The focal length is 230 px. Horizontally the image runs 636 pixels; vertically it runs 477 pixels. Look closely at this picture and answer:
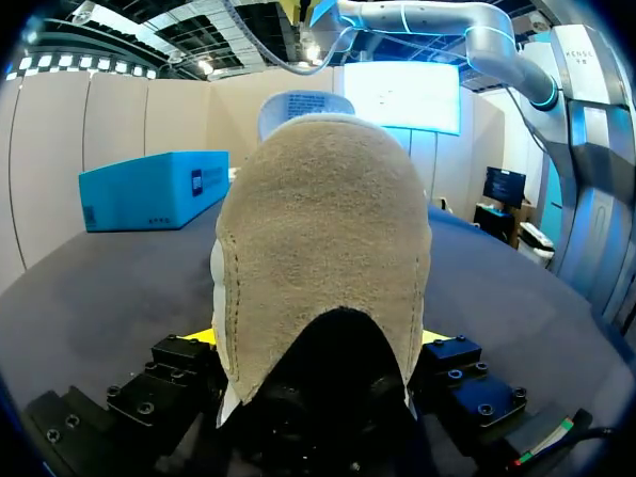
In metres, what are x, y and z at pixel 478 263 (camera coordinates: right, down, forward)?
(0.239, 0.036, 0.273)

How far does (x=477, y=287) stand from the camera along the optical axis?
0.213 m

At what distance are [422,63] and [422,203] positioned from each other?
2.112 meters

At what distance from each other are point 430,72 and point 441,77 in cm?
10.1

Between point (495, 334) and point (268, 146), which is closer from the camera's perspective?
point (268, 146)

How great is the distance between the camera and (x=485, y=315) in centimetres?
16.6

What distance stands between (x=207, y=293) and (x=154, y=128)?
101.60 inches

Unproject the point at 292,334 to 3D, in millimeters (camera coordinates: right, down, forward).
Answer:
(-8, 31, 67)

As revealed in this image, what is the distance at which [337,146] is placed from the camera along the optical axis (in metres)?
0.069

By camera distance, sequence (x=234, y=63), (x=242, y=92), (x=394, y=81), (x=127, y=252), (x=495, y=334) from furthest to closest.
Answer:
(x=234, y=63) > (x=242, y=92) > (x=394, y=81) > (x=127, y=252) > (x=495, y=334)

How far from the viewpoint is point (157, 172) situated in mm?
308

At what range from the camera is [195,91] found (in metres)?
1.955

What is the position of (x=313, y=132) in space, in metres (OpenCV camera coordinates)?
(-0.002, -0.035, 0.069)

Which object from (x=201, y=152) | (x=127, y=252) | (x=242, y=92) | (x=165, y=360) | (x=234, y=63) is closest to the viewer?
(x=165, y=360)

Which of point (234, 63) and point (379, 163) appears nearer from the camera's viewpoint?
point (379, 163)

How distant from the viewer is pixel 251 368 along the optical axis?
0.215 ft

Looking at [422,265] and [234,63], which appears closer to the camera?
[422,265]

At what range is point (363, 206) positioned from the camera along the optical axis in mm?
72

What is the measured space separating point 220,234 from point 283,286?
2.8 centimetres

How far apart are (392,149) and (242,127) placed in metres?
2.649

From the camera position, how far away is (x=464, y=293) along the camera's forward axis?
0.204 m

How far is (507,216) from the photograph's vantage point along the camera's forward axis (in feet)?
5.723
